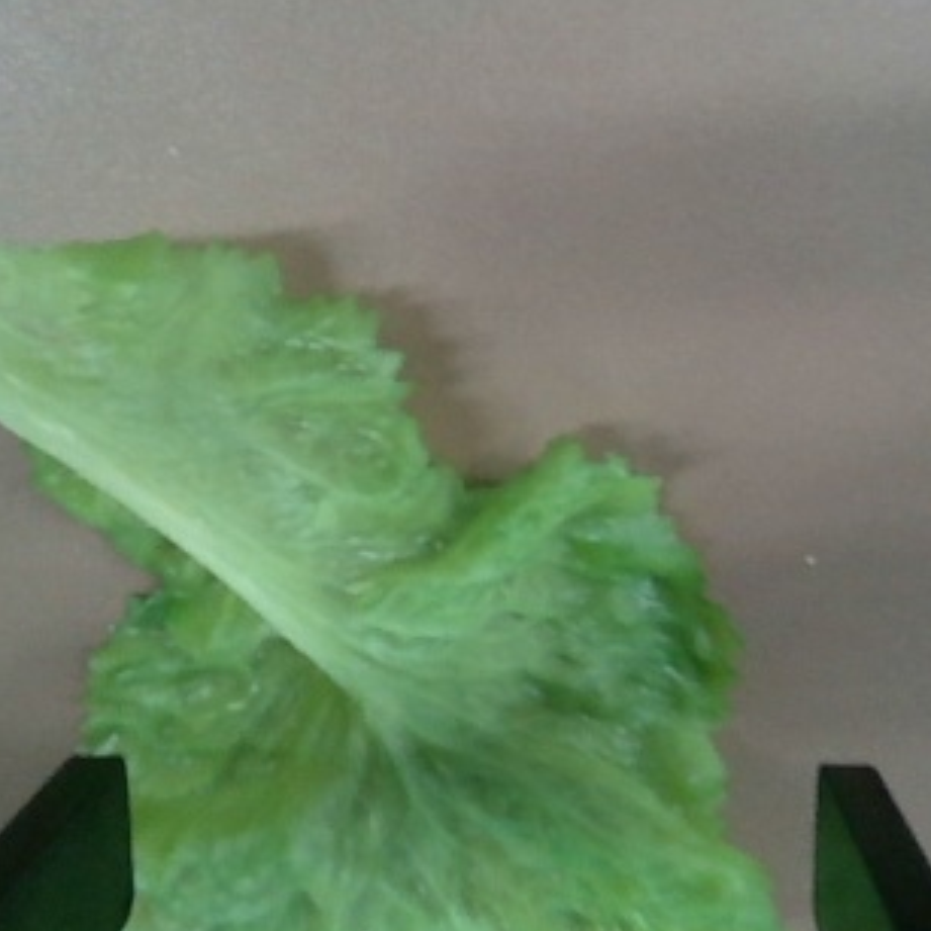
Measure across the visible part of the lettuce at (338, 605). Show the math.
Actual span ≈ 9.9 cm
Edges: (88, 705), (649, 481)
Span in pixels = √((649 - 88)² + (705 - 481)²) = 604 px
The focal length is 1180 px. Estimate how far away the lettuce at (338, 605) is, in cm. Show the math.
Depth = focal length × actual span / span in pixels = 1180 × 9.9 / 604 = 19.3 cm
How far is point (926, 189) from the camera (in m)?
0.184
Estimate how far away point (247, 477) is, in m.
0.173
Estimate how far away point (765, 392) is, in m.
0.190
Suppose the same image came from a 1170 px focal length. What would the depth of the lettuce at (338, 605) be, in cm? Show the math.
Depth = focal length × actual span / span in pixels = 1170 × 9.9 / 604 = 19.2 cm
